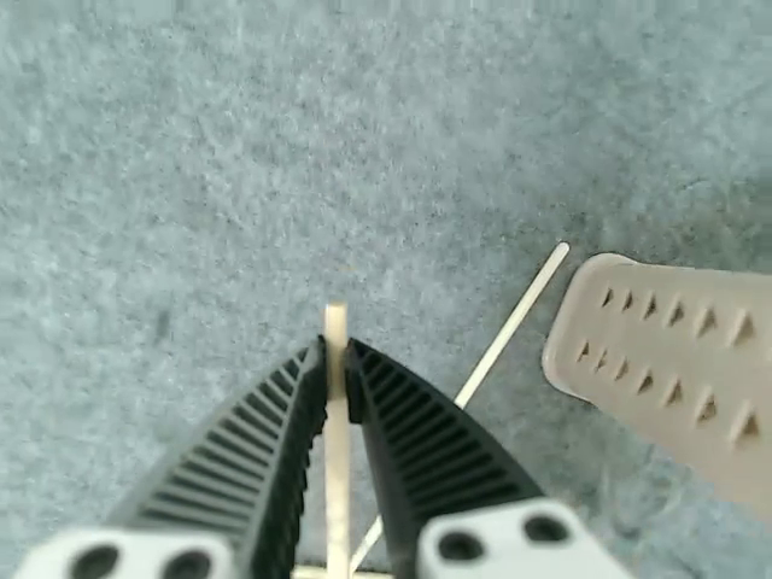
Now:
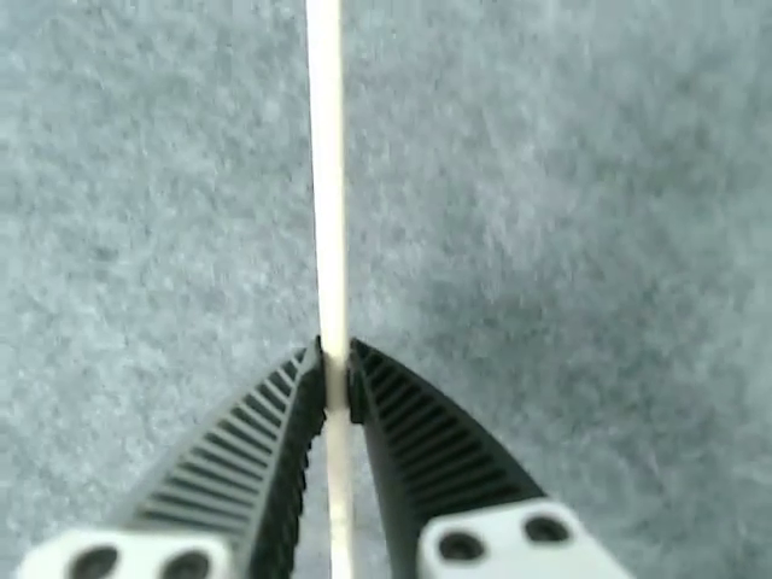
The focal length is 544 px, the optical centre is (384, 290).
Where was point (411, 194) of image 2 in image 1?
[158, 189]
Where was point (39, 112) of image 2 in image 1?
out of view
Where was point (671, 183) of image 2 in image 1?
[347, 160]
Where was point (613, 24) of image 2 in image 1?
[287, 47]
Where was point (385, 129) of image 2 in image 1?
[129, 142]
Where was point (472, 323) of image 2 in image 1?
[221, 278]
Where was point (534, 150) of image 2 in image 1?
[245, 146]
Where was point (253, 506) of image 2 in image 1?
on the gripper
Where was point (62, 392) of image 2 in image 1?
out of view
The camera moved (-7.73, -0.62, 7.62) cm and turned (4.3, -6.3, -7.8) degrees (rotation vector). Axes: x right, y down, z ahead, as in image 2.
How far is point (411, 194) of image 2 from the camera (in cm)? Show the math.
In image 1: (158, 189)
Lens distortion: small
Without the rotation = (158, 189) rotated by (-4.3, 6.3, 7.8) degrees = (240, 209)
Shift in x = 240 - 411 = -171 px
Pixels from centre = 240 - 384 = -144 px
Depth = (focal length · move right - pixels from centre · move ahead) / shift = (544 · (-7.73) - (-144) · 7.62) / (-171) = (-4205.12 - (-1097.28)) / (-171) = -3107.84 / (-171) = 18.2 cm
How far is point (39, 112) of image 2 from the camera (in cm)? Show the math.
In image 1: out of view, so can't triangulate
Estimated depth ≈ 18.3 cm
